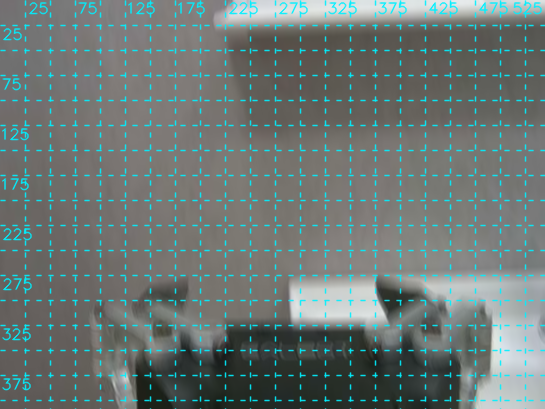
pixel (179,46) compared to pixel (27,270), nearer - pixel (179,46)
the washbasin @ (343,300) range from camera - 24.4 inches
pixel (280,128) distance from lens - 22.7 inches
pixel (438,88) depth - 22.0 inches
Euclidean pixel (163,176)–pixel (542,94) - 21.8 inches
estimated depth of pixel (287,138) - 22.8 inches
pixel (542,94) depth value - 22.2 inches
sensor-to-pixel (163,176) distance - 23.5 inches
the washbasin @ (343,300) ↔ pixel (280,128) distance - 10.9 inches
